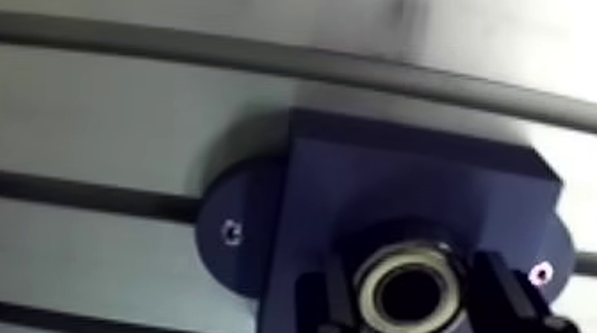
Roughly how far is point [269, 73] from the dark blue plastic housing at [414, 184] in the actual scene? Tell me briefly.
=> About 5.1 cm, straight-line.
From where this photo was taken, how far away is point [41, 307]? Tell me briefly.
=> Approximately 21.9 cm.
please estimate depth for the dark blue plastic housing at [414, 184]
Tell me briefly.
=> It's roughly 17.8 cm from the lens.
